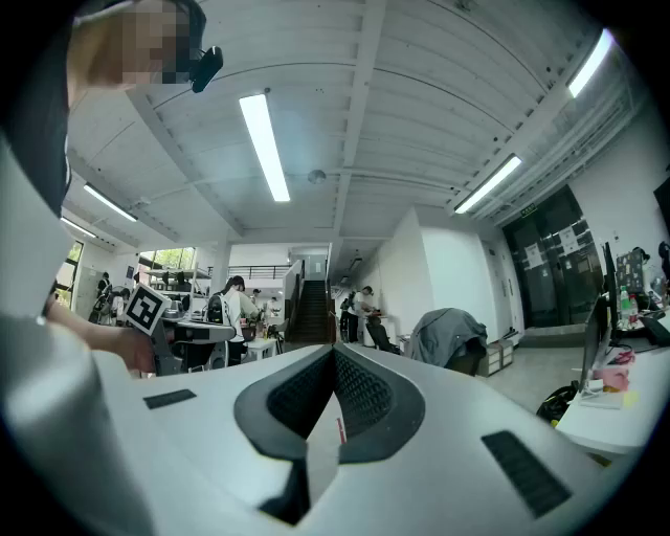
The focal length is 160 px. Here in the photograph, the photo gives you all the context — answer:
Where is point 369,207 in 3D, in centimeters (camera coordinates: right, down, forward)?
(61.6, -106.3, 270.0)

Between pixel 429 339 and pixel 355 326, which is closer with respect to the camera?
pixel 429 339

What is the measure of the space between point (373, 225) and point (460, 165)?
6.481 feet

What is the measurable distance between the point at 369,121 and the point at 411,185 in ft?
4.070

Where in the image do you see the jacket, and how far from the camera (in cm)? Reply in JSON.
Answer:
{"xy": [449, 336], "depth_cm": 78.6}

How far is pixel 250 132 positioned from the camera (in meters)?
0.950

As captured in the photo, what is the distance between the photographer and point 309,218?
296.4cm

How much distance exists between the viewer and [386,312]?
12.274ft

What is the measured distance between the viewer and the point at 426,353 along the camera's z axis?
883 mm

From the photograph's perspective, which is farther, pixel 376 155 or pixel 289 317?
pixel 289 317

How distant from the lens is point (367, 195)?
7.824 ft

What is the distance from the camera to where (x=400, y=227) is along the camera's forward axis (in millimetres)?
3068

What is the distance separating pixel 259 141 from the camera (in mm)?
1045

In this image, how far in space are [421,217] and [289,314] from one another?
4.575 m

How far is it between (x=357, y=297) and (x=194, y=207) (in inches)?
158.50

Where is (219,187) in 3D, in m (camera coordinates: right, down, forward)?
(-1.747, -1.200, 1.934)

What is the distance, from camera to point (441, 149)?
57.25 inches

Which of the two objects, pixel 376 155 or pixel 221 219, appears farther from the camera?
pixel 221 219
